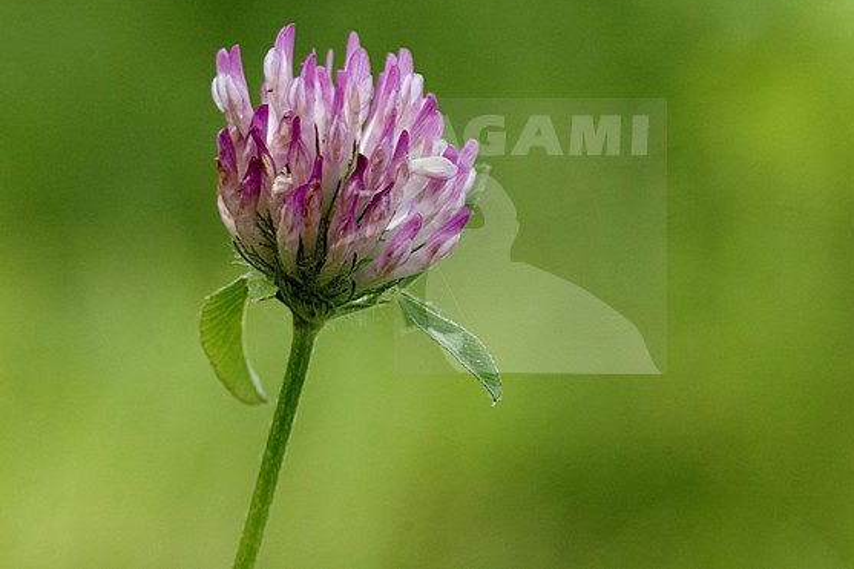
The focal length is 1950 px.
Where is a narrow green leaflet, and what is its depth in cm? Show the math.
Position in the image: (230, 341)
Edges: (221, 289), (241, 401)
Size in pixels = √((241 - 221)² + (401 - 289)²) = 114 px
True size ≈ 1.1 cm
Distance = focal length × true size / size in pixels = 1950 × 1.1 / 114 = 18.8 cm
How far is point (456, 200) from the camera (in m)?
0.186
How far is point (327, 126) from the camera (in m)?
0.183
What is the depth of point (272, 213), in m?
0.180
